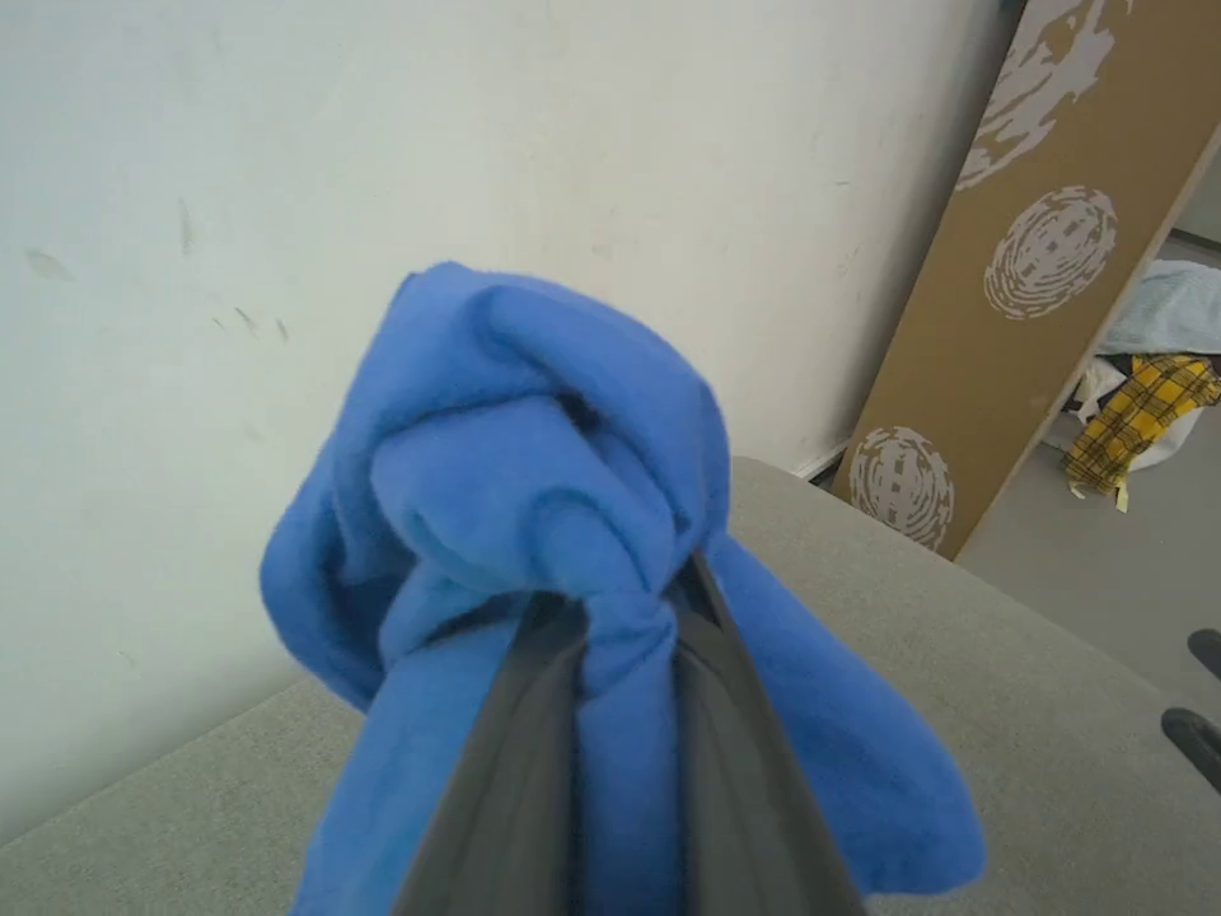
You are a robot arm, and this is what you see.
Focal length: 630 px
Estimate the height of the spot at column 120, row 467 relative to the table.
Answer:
about 13.2 centimeters
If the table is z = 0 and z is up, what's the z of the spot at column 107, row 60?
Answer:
about 33.3 centimeters
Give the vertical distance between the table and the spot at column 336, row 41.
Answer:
about 34.4 centimeters
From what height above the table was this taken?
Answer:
about 37.0 centimeters
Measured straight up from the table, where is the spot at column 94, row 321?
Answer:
about 21.8 centimeters
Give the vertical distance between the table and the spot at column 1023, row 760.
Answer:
about 0.0 centimeters
